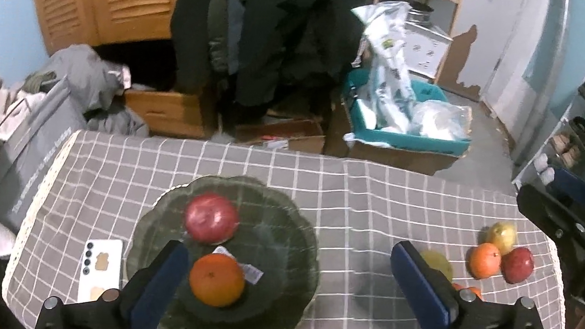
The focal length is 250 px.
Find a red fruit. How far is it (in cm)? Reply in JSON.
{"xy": [210, 214], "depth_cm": 29.3}
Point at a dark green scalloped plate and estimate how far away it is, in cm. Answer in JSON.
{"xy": [275, 240], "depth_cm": 33.3}
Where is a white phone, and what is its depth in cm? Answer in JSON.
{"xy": [100, 272], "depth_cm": 25.6}
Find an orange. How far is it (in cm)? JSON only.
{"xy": [217, 280], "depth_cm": 24.8}
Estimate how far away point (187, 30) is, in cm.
49.8
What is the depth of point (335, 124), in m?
0.71
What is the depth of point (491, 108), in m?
1.41
